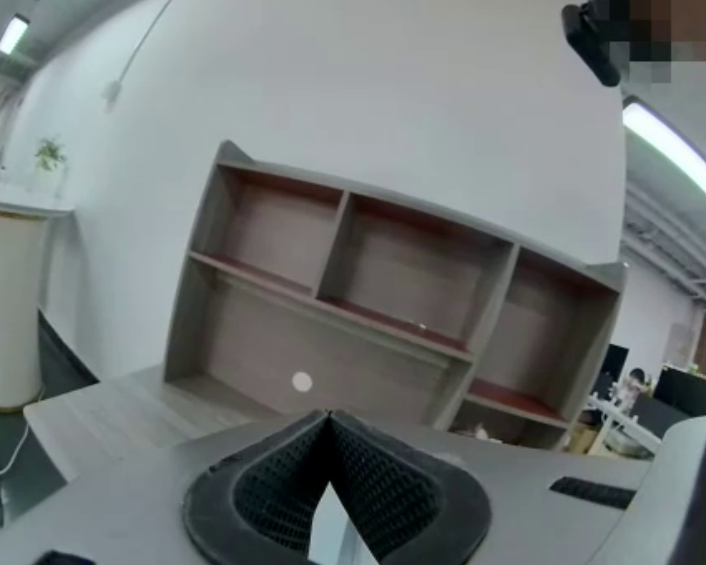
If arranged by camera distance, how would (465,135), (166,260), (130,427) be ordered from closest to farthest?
1. (130,427)
2. (465,135)
3. (166,260)

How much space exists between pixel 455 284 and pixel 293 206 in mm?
417

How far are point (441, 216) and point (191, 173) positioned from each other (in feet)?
2.36

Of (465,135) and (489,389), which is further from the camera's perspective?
(465,135)

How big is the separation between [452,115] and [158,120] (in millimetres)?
982

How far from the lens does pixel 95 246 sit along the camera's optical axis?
73.1 cm

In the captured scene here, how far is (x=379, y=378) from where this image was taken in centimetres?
55.6

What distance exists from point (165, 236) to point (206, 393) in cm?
50.7

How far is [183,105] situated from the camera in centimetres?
65.8

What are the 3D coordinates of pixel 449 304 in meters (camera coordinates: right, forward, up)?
(0.211, 0.539, -0.048)

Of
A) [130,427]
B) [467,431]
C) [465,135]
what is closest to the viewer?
[130,427]

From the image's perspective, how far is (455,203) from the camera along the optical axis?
54.7 centimetres

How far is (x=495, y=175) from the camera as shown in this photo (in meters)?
0.53

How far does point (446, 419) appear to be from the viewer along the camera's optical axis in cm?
41.6

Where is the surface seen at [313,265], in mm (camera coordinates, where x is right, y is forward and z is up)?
(-93, 581, 41)

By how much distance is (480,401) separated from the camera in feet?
1.33

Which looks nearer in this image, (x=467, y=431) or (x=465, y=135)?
(x=467, y=431)

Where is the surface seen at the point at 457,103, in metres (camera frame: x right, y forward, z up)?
(0.270, 0.540, 0.444)

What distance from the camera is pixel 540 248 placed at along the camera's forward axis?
1.302 feet

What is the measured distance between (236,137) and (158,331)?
0.67 meters

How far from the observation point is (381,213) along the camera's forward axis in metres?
0.53

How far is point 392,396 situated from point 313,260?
1.208 feet

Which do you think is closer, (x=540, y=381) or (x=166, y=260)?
(x=540, y=381)
